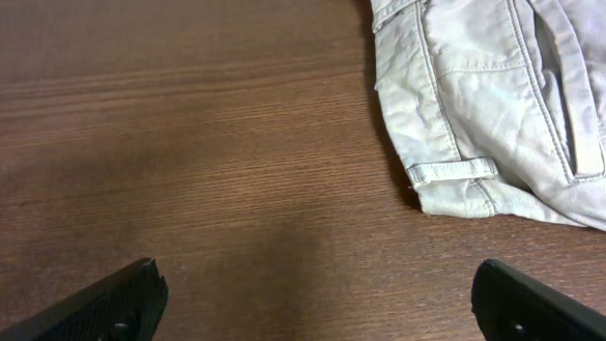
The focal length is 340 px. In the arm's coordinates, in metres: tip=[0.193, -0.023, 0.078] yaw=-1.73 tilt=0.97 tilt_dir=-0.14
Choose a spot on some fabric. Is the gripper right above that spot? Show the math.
Fabric: pixel (514, 45)
Spot straight below the gripper: (322, 311)
Gap right in the picture ≈ 0.116 m
Gap up in the picture ≈ 0.141 m
Picture right, in the arm's axes = (cos(yaw), sin(yaw)) = (cos(-1.73), sin(-1.73)) = (-0.159, -0.987)
Picture up, in the arm's axes = (-sin(yaw), cos(yaw)) = (0.987, -0.159)
Move = gap right × picture right + gap up × picture up = 0.116 × (-0.159, -0.987) + 0.141 × (0.987, -0.159) = (0.121, -0.137) m
New position = tip + move = (0.193, -0.023) + (0.121, -0.137) = (0.314, -0.160) m
Length of the move = √(0.121² + (-0.137)²) = 0.183 m
Lined up (within 0.02 m)? 0.183 ≥ 0.02, so no
